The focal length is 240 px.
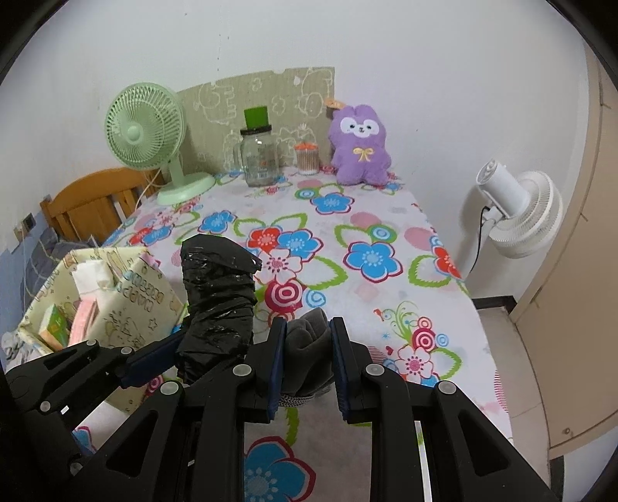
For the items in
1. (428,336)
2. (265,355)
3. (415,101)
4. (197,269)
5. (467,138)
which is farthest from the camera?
(467,138)

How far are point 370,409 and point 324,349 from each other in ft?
0.14

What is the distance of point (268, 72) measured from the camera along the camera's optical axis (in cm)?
45.5

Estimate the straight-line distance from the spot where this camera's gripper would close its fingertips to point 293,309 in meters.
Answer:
0.14

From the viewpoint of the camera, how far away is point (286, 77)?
0.46 metres

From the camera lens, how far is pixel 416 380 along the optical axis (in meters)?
0.19

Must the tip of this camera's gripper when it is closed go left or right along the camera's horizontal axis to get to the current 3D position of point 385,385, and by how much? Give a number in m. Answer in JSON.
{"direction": "right", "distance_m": 0.025}

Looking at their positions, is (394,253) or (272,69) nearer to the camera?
(394,253)

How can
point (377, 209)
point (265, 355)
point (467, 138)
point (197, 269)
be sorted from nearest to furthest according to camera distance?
point (265, 355)
point (197, 269)
point (377, 209)
point (467, 138)

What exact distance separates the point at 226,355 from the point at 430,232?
36.7 centimetres

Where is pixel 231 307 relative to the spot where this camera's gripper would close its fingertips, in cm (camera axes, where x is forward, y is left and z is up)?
(0.7, 4.6, 1.0)

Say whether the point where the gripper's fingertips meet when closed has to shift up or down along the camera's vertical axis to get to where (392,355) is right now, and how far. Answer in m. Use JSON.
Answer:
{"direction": "down", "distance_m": 0.052}

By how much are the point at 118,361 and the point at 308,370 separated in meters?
0.10

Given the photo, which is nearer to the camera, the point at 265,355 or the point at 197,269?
the point at 265,355

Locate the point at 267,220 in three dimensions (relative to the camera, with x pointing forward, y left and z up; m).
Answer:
(0.410, 0.069, 0.078)

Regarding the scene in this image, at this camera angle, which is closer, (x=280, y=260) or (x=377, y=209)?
(x=280, y=260)

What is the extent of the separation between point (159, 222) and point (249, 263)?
1.398 feet

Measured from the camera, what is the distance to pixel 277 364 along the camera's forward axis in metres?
0.09

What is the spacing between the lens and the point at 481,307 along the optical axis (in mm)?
1026

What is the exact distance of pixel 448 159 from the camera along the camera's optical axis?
0.57 meters

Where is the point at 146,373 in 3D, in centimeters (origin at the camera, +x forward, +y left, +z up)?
(9.6, 8.6, -5.8)

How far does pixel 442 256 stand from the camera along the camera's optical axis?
313 millimetres

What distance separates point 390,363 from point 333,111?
58.4 cm

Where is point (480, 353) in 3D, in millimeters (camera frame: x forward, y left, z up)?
(194, -188, -96)

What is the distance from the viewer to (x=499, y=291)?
0.94m

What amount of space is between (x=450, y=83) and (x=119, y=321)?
0.81 metres

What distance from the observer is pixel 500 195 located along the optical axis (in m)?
0.45
